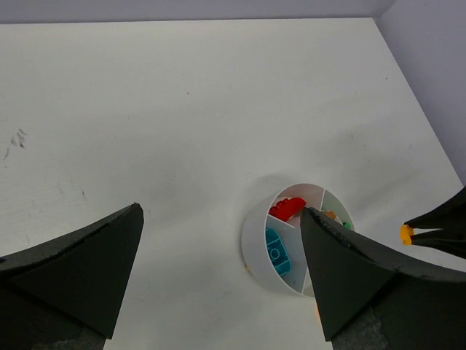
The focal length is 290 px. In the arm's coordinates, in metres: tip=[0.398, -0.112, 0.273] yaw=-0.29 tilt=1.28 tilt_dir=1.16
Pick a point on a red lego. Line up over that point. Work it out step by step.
Red lego: pixel (285, 207)
Spot straight below the gripper: (154, 256)
Error right in the picture ≈ 0.168 m
Error up in the picture ≈ 0.069 m
Picture right, in the arm's axes = (cos(yaw), sin(yaw)) = (cos(-0.29), sin(-0.29)) = (0.958, -0.286)
Picture up, in the arm's axes = (-sin(yaw), cos(yaw)) = (0.286, 0.958)
Move = error right × picture right + error up × picture up = 0.168 × (0.958, -0.286) + 0.069 × (0.286, 0.958) = (0.181, 0.018) m
Goal = tip + move = (0.398, -0.112) + (0.181, 0.018) = (0.579, -0.094) m
Distance to move = √(0.181² + 0.018²) = 0.182 m
Already lined up (within 0.02 m)? 0.182 ≥ 0.02, so no
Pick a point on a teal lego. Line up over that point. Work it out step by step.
Teal lego: pixel (277, 251)
Spot straight below the gripper: (154, 256)
Error right in the picture ≈ 0.148 m
Error up in the picture ≈ 0.008 m
Picture right, in the arm's axes = (cos(yaw), sin(yaw)) = (cos(-0.29), sin(-0.29)) = (0.958, -0.286)
Picture up, in the arm's axes = (-sin(yaw), cos(yaw)) = (0.286, 0.958)
Move = error right × picture right + error up × picture up = 0.148 × (0.958, -0.286) + 0.008 × (0.286, 0.958) = (0.144, -0.035) m
Goal = tip + move = (0.398, -0.112) + (0.144, -0.035) = (0.542, -0.147) m
Distance to move = √(0.144² + (-0.035)²) = 0.148 m
Already lined up (within 0.02 m)? 0.148 ≥ 0.02, so no
